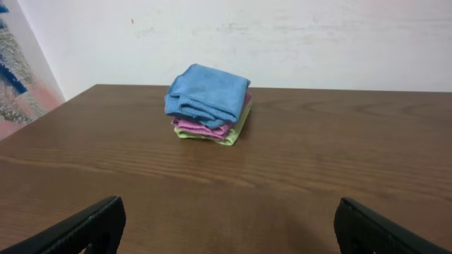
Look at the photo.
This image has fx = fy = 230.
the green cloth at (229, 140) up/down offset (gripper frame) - Down by 13 cm.
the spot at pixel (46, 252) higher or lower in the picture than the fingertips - Lower.
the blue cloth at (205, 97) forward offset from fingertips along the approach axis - 29 cm.
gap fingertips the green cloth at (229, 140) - 31 cm.
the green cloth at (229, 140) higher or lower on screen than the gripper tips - Higher.
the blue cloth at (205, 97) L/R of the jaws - Left.
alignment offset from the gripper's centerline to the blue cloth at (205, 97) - Left by 4 cm, down by 5 cm.
